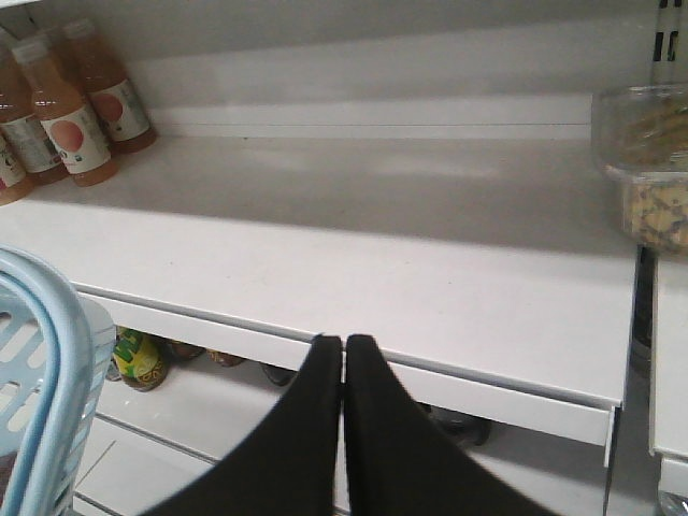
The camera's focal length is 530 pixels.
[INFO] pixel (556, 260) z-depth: 43.3 cm
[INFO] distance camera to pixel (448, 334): 39.1 cm
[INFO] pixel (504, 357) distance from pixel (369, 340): 28.0 cm
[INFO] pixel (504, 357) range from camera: 36.4 cm
